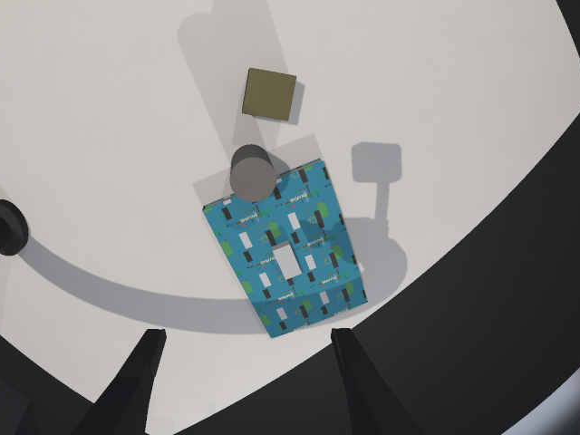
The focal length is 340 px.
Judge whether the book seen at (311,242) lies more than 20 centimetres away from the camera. Yep.
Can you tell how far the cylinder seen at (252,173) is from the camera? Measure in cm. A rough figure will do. The cylinder seen at (252,173) sits about 34 centimetres away.
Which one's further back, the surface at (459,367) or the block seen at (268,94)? It would be the surface at (459,367).
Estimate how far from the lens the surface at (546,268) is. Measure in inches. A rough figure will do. 73 inches or so.
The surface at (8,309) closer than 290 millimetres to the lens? Nope.
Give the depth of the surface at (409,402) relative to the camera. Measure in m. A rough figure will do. 2.16 metres, roughly.
